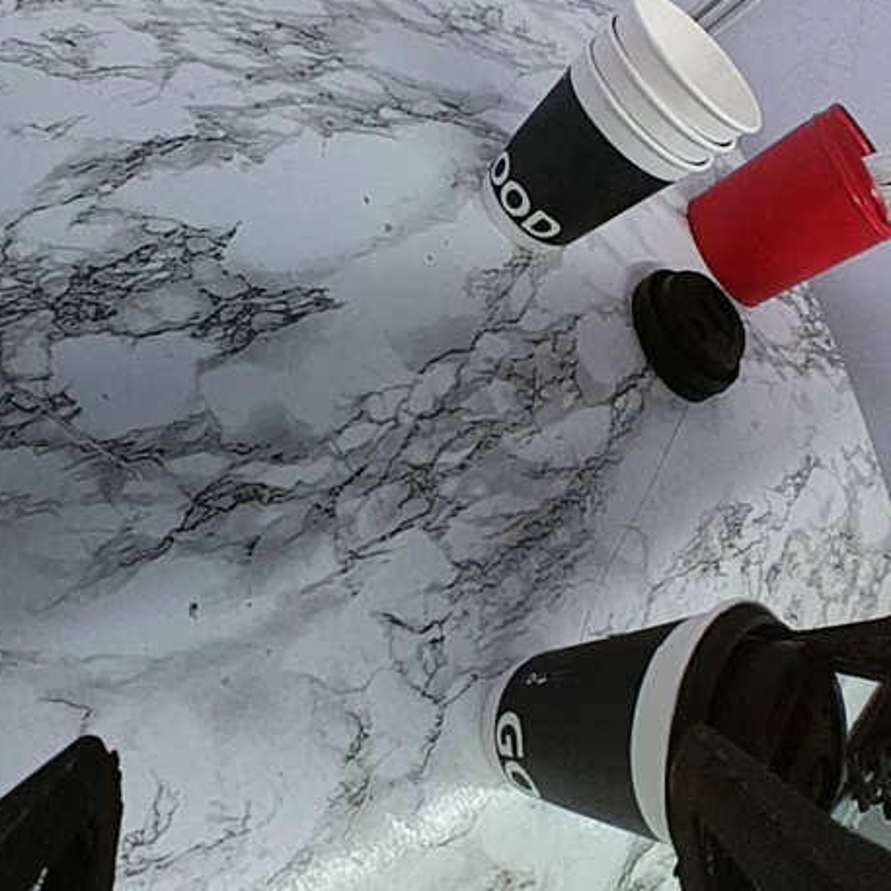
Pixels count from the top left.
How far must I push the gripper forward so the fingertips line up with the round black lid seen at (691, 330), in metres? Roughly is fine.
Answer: around 0.30 metres
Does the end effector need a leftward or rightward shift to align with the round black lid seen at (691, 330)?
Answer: right
